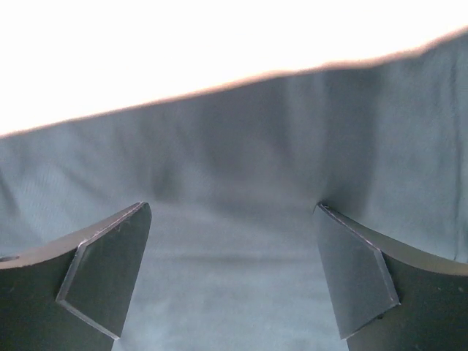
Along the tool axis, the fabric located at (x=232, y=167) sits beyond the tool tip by 1.7 cm.
